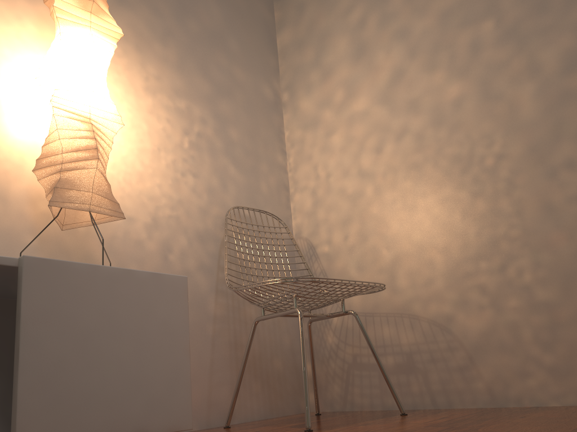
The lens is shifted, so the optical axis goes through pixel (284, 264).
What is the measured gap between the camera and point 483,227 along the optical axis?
6.10ft

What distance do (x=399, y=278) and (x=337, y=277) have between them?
316 millimetres

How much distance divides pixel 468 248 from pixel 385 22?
1135 millimetres

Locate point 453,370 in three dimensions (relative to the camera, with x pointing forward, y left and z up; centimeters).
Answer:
(187, -63, -40)

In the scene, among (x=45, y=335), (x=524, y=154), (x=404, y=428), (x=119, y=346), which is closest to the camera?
(x=45, y=335)

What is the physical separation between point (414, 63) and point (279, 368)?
1449 mm

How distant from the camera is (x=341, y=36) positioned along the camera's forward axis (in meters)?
2.43

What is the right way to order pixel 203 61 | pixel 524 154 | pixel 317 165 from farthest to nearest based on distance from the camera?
pixel 317 165 → pixel 203 61 → pixel 524 154

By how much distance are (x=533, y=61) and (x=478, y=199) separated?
1.74ft

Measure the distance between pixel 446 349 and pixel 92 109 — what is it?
1.48m

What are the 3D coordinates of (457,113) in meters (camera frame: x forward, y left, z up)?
(1.98, -0.69, 0.60)

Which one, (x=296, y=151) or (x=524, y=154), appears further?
(x=296, y=151)

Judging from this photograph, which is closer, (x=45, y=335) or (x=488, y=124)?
(x=45, y=335)

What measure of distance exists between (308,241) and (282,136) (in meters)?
0.59

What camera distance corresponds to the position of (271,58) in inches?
104

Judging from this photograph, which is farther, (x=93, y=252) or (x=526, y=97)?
(x=526, y=97)

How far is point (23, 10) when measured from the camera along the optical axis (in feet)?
5.32

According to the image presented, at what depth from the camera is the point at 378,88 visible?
225 centimetres

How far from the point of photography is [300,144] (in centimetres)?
252

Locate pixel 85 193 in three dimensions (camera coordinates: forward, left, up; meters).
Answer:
(1.35, 0.54, 0.19)

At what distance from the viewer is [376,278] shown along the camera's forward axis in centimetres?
213

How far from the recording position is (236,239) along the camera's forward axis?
2.16 metres

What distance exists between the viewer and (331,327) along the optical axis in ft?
7.40
